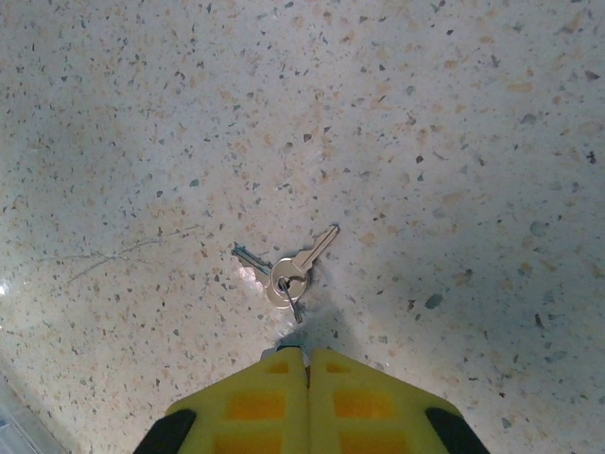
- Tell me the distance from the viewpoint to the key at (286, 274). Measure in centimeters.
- ~12.4 centimeters.
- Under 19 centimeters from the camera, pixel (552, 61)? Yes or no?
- Yes.
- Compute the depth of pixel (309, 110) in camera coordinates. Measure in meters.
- ~0.121 meters.
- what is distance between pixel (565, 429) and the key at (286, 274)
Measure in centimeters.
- ~8.8 centimeters.
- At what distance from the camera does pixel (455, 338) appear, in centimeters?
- ~10.6 centimeters.
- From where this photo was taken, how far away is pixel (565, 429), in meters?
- ~0.096 meters.
